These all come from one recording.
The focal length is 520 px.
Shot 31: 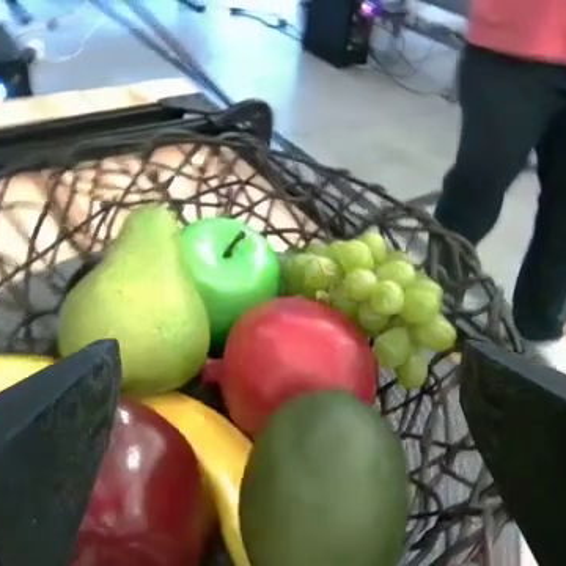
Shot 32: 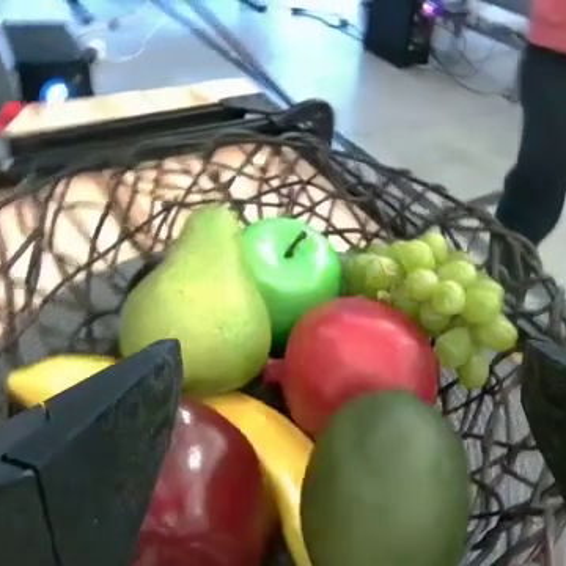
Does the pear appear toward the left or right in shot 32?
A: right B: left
B
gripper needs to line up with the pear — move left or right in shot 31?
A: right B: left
B
